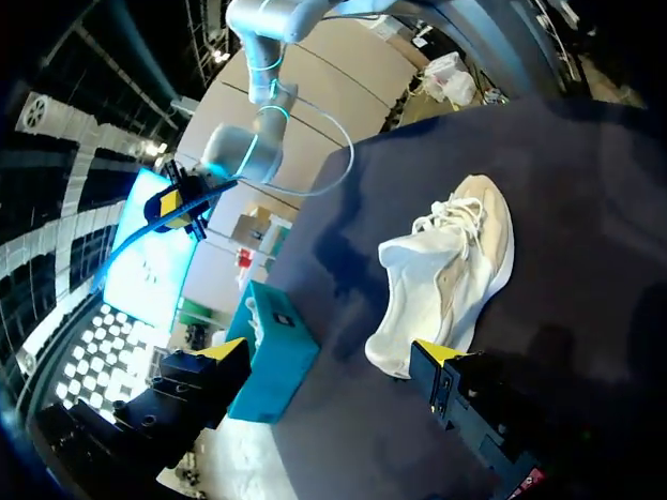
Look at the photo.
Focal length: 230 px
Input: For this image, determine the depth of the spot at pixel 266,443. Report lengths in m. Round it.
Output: 1.8
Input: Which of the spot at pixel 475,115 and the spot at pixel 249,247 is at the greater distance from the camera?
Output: spot at pixel 249,247
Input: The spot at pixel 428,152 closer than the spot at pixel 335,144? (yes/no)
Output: yes
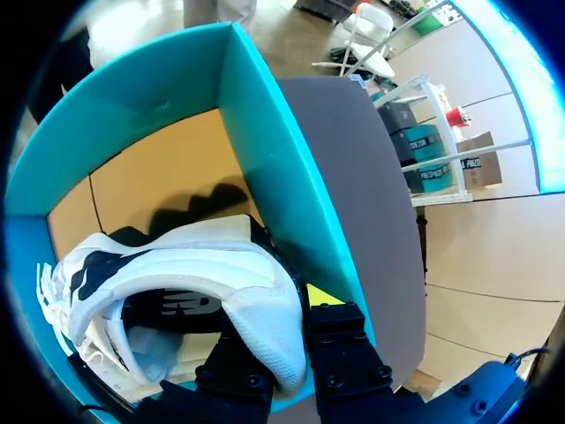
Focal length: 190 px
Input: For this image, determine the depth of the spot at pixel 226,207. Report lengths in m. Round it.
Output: 0.2
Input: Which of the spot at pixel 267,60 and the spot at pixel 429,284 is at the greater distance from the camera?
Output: spot at pixel 429,284
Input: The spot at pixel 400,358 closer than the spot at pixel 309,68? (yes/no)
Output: yes
